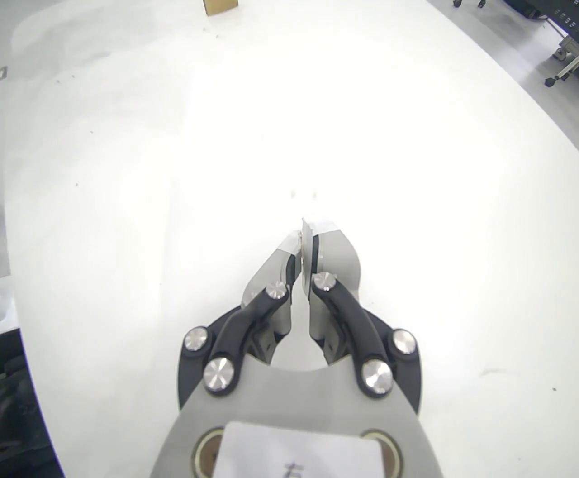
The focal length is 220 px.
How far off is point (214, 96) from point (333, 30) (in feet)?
0.578

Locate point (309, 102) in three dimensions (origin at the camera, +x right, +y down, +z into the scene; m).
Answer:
(0.016, -0.121, 0.214)

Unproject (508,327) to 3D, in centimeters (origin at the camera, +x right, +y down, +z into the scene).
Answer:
(16.3, 7.8, 15.3)

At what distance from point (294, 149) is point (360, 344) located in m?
0.168

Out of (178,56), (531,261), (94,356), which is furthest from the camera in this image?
(178,56)

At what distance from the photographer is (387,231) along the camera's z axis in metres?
0.173

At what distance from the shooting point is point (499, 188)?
19.4cm

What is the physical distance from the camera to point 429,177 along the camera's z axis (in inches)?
7.59

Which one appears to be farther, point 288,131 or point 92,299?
point 288,131

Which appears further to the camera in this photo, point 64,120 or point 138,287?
point 64,120

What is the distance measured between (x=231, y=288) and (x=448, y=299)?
160 millimetres

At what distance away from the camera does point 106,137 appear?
19.3cm

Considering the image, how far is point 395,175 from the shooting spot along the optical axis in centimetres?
19.1

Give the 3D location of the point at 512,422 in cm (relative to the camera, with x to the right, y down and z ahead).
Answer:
(15.5, 14.0, 13.1)

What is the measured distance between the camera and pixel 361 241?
0.169 meters

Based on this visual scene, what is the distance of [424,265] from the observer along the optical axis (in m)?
0.165

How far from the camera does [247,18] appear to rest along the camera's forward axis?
0.263 metres

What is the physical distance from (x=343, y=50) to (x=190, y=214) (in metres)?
0.250

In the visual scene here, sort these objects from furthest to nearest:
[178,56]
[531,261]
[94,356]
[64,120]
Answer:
[178,56] > [64,120] > [531,261] > [94,356]

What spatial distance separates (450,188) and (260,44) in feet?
0.839

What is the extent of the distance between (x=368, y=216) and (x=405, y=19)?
30.1cm

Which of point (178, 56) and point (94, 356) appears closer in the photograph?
point (94, 356)

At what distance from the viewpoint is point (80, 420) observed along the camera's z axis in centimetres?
12.1
